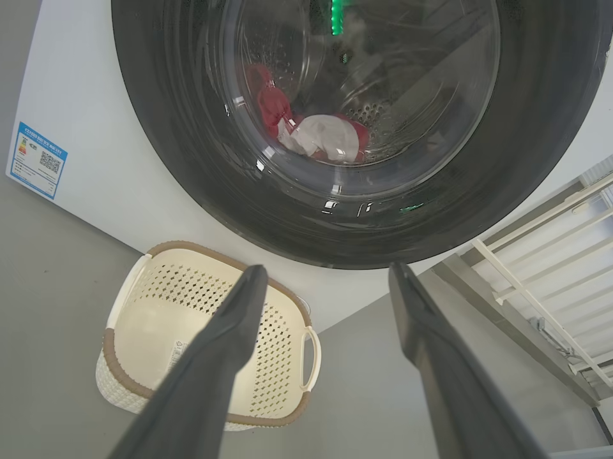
What's the camera's distance to the spot at pixel x=279, y=282? 54.5 cm
Estimate the distance between the camera and the spot at pixel x=565, y=364. 154.8 cm
For this image, determine the depth of the spot at pixel x=240, y=408. 48.9 cm
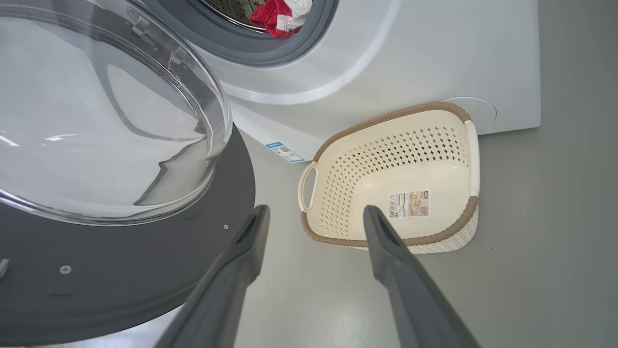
What's the camera's distance to the spot at pixel x=493, y=187? 37.9 cm
Estimate the distance between the camera and the spot at pixel x=329, y=257. 54.4 cm
For this image, determine the depth of the spot at pixel x=436, y=71. 32.1 cm
